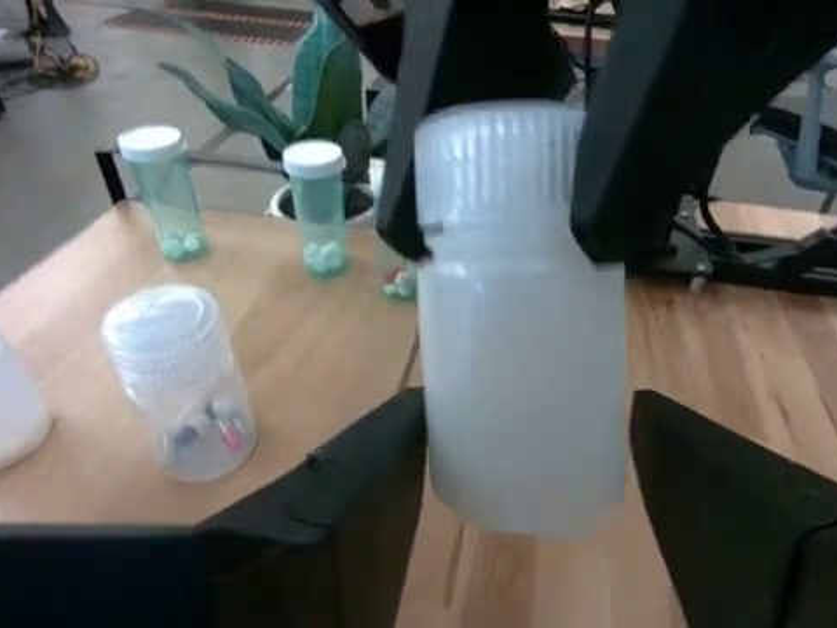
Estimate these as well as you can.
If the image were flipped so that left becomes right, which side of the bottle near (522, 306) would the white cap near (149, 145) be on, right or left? Right.
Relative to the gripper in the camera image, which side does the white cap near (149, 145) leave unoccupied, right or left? Right.
